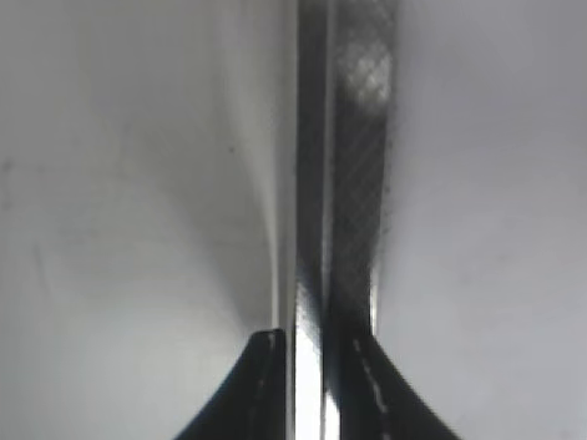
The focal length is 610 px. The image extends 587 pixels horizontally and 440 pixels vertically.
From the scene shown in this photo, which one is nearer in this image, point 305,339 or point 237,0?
point 237,0

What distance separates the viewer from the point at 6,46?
0.102 m

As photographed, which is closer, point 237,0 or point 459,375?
point 237,0

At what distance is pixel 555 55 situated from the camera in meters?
0.102

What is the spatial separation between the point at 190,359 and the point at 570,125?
0.288ft

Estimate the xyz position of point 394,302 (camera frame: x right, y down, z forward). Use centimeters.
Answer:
(2.0, 1.6, 12.1)

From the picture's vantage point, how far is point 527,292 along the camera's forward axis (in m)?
0.122

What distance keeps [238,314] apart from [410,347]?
0.118ft

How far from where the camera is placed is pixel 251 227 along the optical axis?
0.120 m

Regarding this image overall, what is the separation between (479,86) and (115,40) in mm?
61

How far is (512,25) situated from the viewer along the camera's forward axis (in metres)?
0.099

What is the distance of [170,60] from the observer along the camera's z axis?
0.344 ft

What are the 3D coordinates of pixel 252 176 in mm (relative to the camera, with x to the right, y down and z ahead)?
(-8, -8, 114)

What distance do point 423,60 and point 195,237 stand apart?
54mm

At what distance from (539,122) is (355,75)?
34 millimetres

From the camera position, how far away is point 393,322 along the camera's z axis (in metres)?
0.123

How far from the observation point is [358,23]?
0.098 metres

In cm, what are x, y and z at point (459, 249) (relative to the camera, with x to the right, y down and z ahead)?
(3.1, 0.6, 11.6)

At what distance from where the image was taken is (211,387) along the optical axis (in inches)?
5.29
